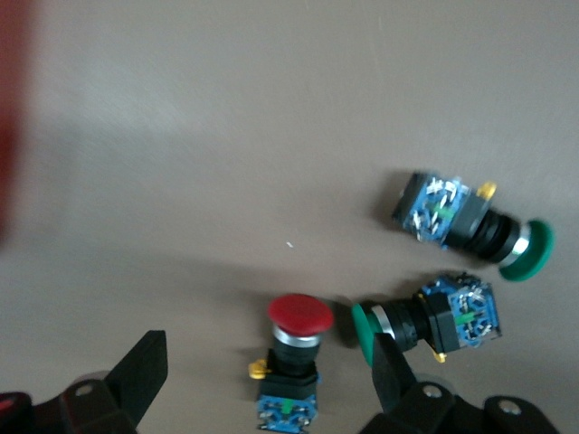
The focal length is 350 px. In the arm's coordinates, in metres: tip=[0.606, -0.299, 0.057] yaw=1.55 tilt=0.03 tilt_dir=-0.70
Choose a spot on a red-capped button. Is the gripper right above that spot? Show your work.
Red-capped button: pixel (296, 316)
Going straight down, the gripper lands at: (275, 322)
Offset right in the picture: about 0.012 m
Offset up in the picture: about 0.003 m
Picture right, in the arm's axes = (cos(yaw), sin(yaw)) = (cos(1.55), sin(1.55)) = (0.021, 1.000)
Picture up, in the arm's axes = (-sin(yaw), cos(yaw)) = (-1.000, 0.021)
Move = offset right * picture right + offset up * picture up = 0.012 * (0.021, 1.000) + 0.003 * (-1.000, 0.021) = (-0.003, 0.012) m
Target = tip + move = (0.606, -0.299) + (-0.003, 0.012) = (0.603, -0.287) m
Length of the move = sqrt((-0.003)^2 + 0.012^2) = 0.012 m
Lined up (within 0.02 m)? 0.012 < 0.02, so yes
